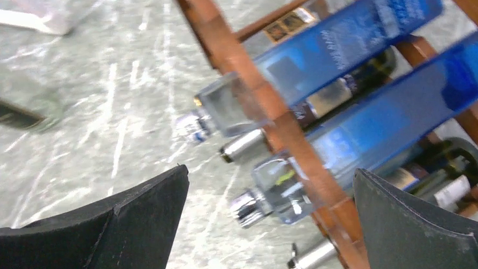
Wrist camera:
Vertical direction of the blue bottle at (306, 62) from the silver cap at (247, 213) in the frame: up
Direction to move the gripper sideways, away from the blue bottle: left.
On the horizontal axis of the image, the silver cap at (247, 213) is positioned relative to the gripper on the left.
